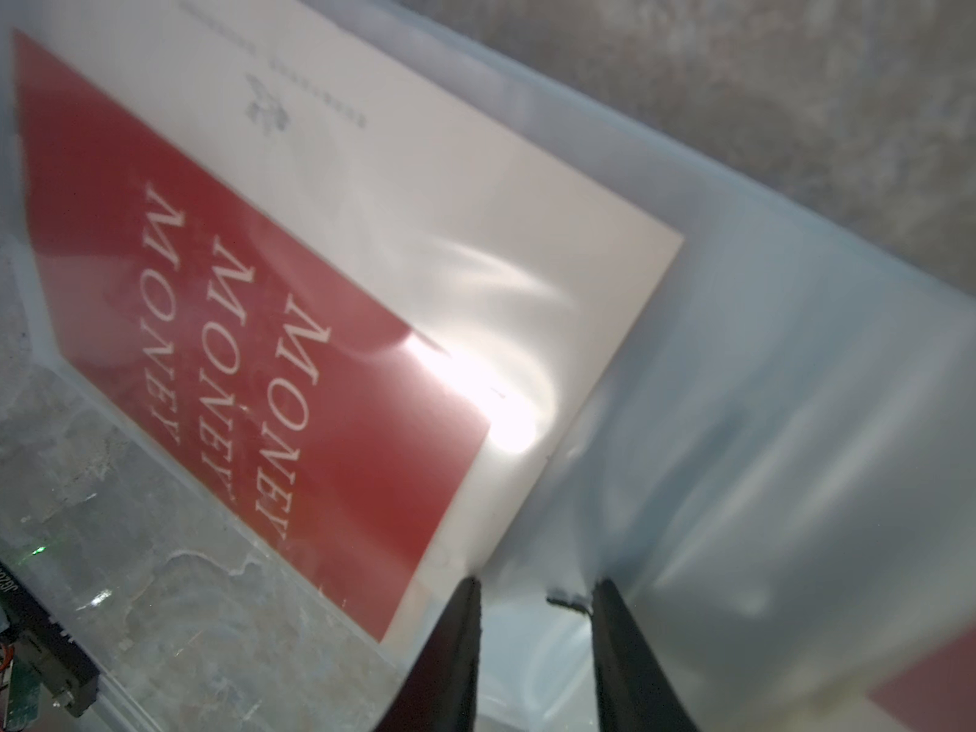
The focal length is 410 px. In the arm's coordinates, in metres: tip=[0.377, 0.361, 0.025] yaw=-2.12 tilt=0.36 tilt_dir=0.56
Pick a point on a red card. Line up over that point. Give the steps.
Red card: at (270, 374)
Spot straight below the gripper: (558, 568)
Error right in the image ≈ -0.075 m
Error up in the image ≈ 0.042 m
Image right, in the arm's axes = (cos(yaw), sin(yaw)) = (cos(-2.12), sin(-2.12)) = (-0.522, -0.853)
Image up, in the arm's axes = (-sin(yaw), cos(yaw)) = (0.853, -0.522)
Move = error right × image right + error up × image up = -0.075 × (-0.522, -0.853) + 0.042 × (0.853, -0.522) = (0.075, 0.042) m
New position = tip + move = (0.377, 0.361) + (0.075, 0.042) = (0.452, 0.403) m
Length of the move = √(0.075² + 0.042²) = 0.086 m
Lined up before the move (within 0.02 m)? 0.086 ≥ 0.02, so no
